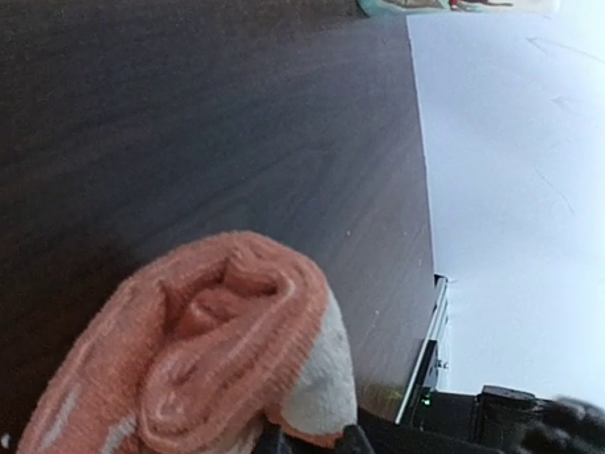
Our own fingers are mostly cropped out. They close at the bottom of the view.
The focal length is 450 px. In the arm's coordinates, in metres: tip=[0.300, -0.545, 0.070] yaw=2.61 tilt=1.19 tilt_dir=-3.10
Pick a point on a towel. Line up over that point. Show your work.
Towel: pixel (220, 342)
Spot straight below the gripper: (134, 397)
Error right in the image ~ -0.008 m (as if seen from straight overhead; perspective puts the point's pixel right of the landing spot)
Error up in the image ~ 0.023 m
Image right, in the arm's axes = (cos(yaw), sin(yaw)) = (cos(2.61), sin(2.61)) = (-0.862, 0.507)
Image up, in the arm's axes = (-sin(yaw), cos(yaw)) = (-0.507, -0.862)
Move = error right * image right + error up * image up = -0.008 * (-0.862, 0.507) + 0.023 * (-0.507, -0.862) = (-0.005, -0.024) m
Goal = tip + move = (0.300, -0.545) + (-0.005, -0.024) = (0.295, -0.569) m
Length of the move = sqrt((-0.005)**2 + (-0.024)**2) = 0.025 m
Lined up before the move (within 0.02 m)? 0.025 >= 0.02, so no
